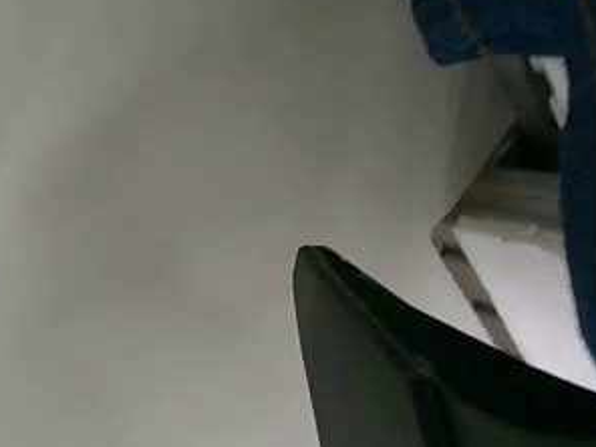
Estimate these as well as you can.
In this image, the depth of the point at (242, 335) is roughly 0.218 meters.
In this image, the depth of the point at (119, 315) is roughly 0.191 meters.
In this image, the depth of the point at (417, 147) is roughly 0.250 meters.
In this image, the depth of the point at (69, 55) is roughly 0.172 meters.
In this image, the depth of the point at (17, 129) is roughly 0.166 meters.
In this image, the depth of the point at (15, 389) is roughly 0.175 meters.
